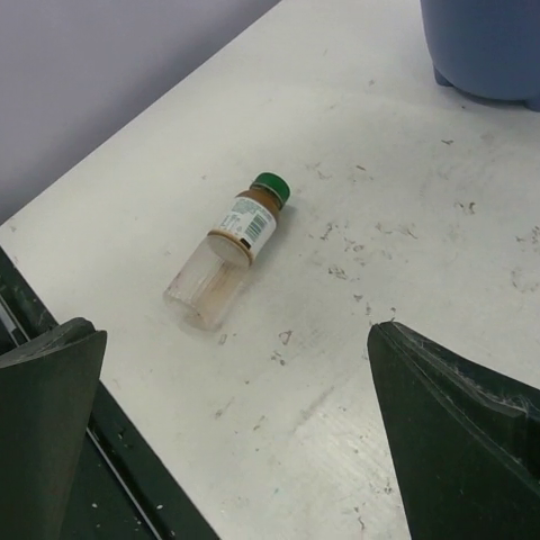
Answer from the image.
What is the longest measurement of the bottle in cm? Maybe 17.1 centimetres.
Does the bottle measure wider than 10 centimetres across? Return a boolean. false
